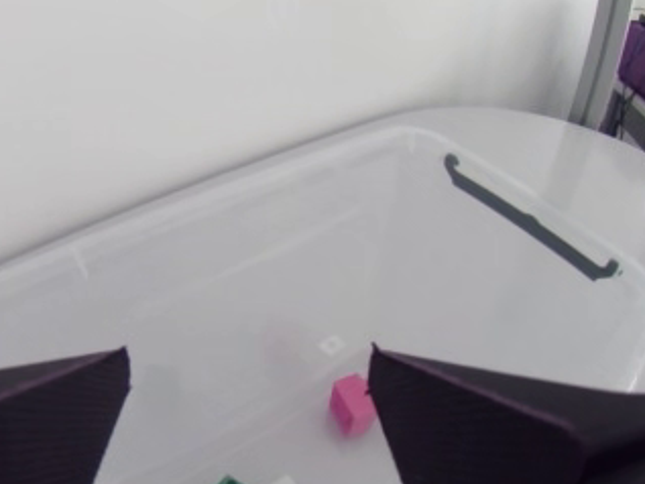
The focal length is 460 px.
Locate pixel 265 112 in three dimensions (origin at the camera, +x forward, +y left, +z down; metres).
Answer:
(0.554, 0.068, -0.160)

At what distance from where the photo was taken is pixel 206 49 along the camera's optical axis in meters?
0.446

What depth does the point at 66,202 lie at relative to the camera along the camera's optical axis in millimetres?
424

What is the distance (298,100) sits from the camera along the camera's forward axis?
0.580 meters

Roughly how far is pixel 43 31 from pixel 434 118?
588mm

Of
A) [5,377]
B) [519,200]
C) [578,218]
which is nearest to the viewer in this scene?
[5,377]

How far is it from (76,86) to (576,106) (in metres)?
0.895

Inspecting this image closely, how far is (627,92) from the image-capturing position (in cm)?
116.2

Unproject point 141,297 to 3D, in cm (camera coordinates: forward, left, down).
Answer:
(19.7, 8.2, 2.6)

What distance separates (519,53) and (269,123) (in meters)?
0.731

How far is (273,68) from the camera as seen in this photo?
1.718ft

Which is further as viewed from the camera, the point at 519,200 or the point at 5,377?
the point at 519,200

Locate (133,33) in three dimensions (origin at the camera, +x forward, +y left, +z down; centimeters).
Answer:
(38.0, 17.4, -20.1)

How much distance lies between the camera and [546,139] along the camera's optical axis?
28.30 inches

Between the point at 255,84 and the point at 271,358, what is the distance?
32.8 cm

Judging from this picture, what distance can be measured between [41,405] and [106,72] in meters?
0.406

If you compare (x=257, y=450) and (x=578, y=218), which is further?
(x=578, y=218)

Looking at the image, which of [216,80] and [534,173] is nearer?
[216,80]

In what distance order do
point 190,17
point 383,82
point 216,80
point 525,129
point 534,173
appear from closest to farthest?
point 190,17
point 216,80
point 534,173
point 383,82
point 525,129

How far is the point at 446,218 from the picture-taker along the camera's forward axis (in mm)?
287

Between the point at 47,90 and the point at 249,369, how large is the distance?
0.305 m

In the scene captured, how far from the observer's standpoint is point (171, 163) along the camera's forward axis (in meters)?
0.496

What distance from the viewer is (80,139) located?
401mm
